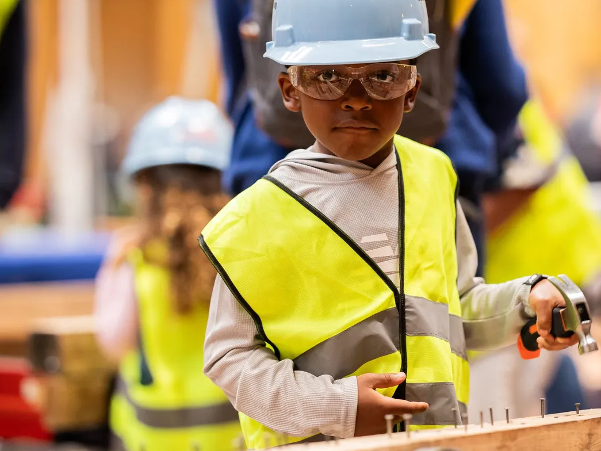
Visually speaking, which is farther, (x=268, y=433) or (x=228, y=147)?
(x=228, y=147)

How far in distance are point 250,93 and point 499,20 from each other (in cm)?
78

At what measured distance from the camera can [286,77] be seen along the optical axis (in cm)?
362

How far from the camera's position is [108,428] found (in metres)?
8.40

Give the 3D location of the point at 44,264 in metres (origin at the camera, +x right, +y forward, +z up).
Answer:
(-1.27, 11.15, -0.19)

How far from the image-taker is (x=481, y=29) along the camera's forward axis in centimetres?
508

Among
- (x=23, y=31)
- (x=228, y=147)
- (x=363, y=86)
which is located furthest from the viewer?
(x=23, y=31)

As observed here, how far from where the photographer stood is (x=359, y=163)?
3570 millimetres

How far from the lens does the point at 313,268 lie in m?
3.43

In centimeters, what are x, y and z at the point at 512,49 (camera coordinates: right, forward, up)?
(51, 537, 42)

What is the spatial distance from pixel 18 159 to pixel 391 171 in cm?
526

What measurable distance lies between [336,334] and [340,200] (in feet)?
0.72

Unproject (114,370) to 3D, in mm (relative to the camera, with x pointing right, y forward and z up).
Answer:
(-681, 8243, -529)

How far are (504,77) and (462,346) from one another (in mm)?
1668

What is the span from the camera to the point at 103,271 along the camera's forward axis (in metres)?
7.27

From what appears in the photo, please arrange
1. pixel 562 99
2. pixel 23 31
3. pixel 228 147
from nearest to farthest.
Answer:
pixel 228 147 → pixel 23 31 → pixel 562 99

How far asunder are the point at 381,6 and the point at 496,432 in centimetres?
67

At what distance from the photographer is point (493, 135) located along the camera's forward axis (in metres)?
5.36

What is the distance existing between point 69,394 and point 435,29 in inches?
163

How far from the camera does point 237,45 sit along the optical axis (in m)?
5.18

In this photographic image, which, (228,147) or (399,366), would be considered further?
(228,147)

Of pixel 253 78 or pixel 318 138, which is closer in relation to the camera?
pixel 318 138

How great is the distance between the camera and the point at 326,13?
11.1 ft
